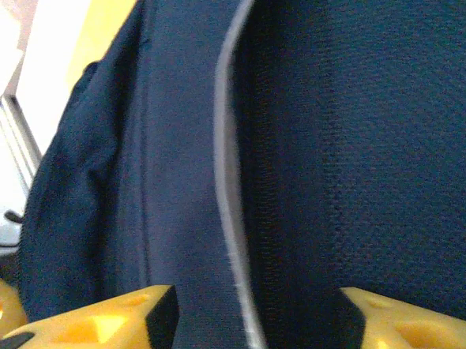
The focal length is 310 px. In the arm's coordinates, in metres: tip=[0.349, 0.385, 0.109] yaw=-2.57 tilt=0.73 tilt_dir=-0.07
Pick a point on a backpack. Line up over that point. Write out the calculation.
Backpack: at (379, 158)
Going straight down, the gripper lands at: (257, 299)
Offset right in the picture ≈ 0.031 m
Offset up in the picture ≈ 0.043 m
Picture right, in the arm's axes = (cos(yaw), sin(yaw)) = (cos(-2.57), sin(-2.57)) = (-0.841, -0.541)
Picture up, in the arm's axes = (-sin(yaw), cos(yaw)) = (0.541, -0.841)
Move = offset right × picture right + offset up × picture up = 0.031 × (-0.841, -0.541) + 0.043 × (0.541, -0.841) = (-0.003, -0.053) m
Target = tip + move = (0.349, 0.385) + (-0.003, -0.053) = (0.346, 0.332) m
Length of the move = √((-0.003)² + (-0.053)²) = 0.053 m
Lined up to begin with (within 0.02 m)? 0.053 ≥ 0.02, so no
